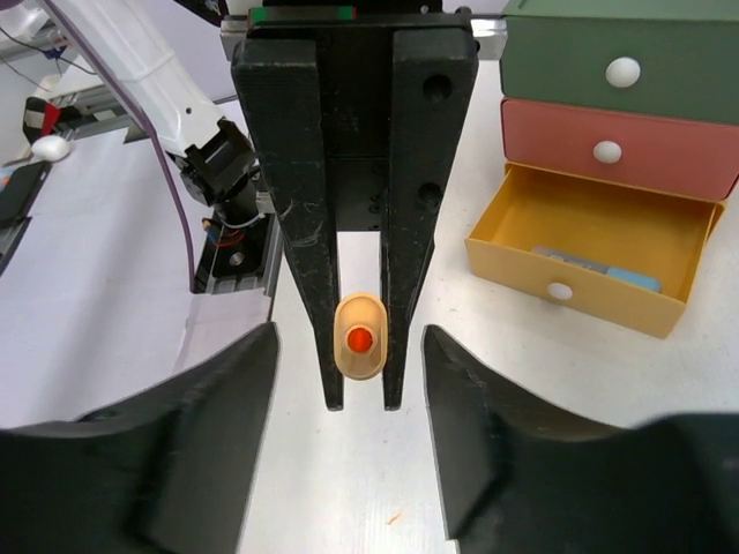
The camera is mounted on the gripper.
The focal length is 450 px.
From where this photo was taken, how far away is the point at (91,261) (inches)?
about 26.2 inches
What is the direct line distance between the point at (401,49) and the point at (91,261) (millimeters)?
about 694 millimeters
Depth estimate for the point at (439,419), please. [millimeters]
about 115 millimeters
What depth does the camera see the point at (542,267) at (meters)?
about 0.394 meters
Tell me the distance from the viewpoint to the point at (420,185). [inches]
about 5.4 inches
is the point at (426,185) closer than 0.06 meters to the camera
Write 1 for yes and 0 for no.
0
